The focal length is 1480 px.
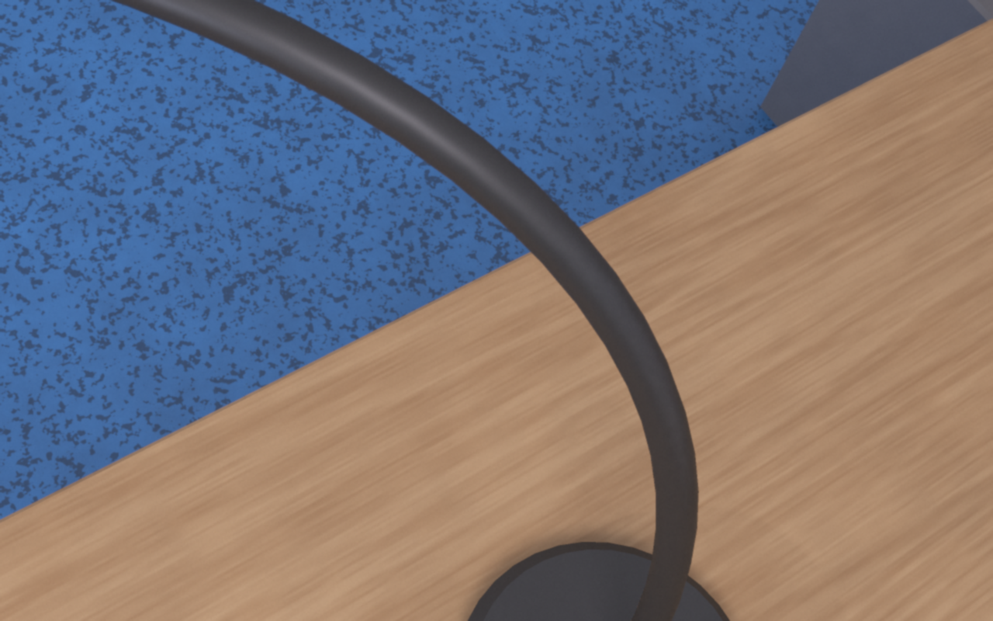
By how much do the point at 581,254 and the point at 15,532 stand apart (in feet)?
0.956

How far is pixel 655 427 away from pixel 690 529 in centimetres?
5.3

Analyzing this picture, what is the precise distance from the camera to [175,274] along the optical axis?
1.339 meters

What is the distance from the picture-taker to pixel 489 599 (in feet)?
1.749

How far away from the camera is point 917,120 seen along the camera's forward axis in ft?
2.339

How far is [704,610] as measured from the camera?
54.5 cm

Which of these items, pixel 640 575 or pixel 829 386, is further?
pixel 829 386

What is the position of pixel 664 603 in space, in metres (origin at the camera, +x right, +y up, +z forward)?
(0.050, -0.087, 0.443)

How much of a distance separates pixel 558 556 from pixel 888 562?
0.463 feet

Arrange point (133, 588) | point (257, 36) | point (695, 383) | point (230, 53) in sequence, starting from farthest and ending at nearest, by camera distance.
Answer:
1. point (230, 53)
2. point (695, 383)
3. point (133, 588)
4. point (257, 36)

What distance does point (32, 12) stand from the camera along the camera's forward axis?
145.5 cm

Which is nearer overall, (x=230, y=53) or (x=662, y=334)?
(x=662, y=334)

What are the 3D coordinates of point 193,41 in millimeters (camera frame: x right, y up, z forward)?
(-302, 268, 1475)

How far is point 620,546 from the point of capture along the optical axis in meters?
0.556

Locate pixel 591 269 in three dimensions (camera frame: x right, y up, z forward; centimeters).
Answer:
(2.1, 0.9, 33.1)

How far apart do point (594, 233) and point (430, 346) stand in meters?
0.095

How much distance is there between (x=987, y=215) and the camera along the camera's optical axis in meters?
0.691

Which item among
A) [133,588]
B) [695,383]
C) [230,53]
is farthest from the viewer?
[230,53]

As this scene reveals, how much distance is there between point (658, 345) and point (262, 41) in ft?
0.382

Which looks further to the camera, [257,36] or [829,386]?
[829,386]

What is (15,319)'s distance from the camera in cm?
128.7

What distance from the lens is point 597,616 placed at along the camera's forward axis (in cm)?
53.6

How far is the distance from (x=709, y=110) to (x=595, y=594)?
108.3 centimetres
